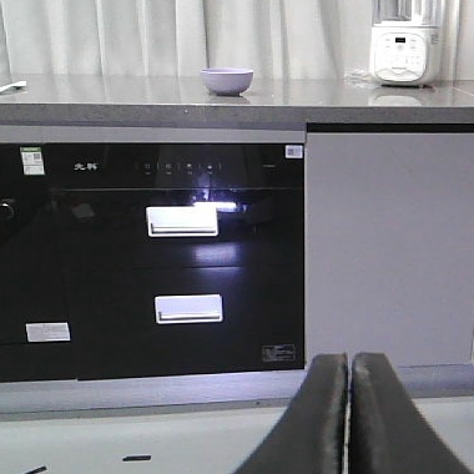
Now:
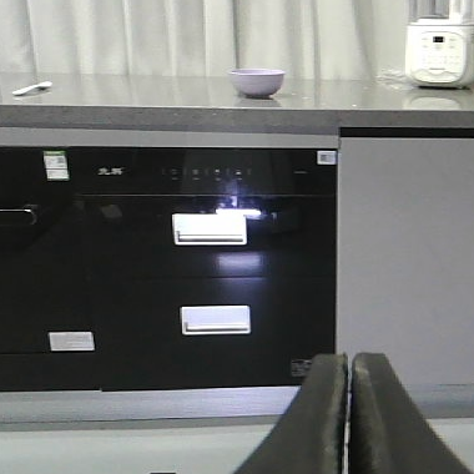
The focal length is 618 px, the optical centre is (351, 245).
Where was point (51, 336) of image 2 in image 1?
[28, 327]
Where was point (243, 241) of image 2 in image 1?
[215, 233]
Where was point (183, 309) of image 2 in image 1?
[157, 299]
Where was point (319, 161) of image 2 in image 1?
[287, 155]
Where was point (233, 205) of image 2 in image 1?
[205, 198]
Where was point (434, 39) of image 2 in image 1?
[396, 40]
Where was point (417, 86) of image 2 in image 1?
[380, 85]
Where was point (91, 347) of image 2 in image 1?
[67, 337]
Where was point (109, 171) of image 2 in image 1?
[84, 166]
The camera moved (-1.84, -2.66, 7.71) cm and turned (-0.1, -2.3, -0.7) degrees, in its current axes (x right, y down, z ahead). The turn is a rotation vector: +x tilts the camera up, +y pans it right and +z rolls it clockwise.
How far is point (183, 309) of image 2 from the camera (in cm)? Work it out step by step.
In image 1: (157, 299)
Lens distortion: small
Without the rotation = (157, 299) rotated by (0.1, 2.3, 0.7) degrees = (183, 295)
Shift in y = 295 − 309 = -14 px
Pixels from centre = 295 − 245 = 50 px
Depth = (focal length × move down − pixels from centre × move ahead) ÷ shift = (618 × (-2.66) − 50 × 7.71) ÷ (-14) = (-1643.88 − 385.5) ÷ (-14) = -2029.38 ÷ (-14) = 145.0 cm
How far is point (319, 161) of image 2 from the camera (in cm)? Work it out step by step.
In image 1: (287, 155)
Lens distortion: small
Without the rotation = (287, 155) rotated by (0.1, 2.3, 0.7) degrees = (313, 154)
Shift in y = 154 − 161 = -7 px, too small to triangulate
Depth ≈ 132.1 cm
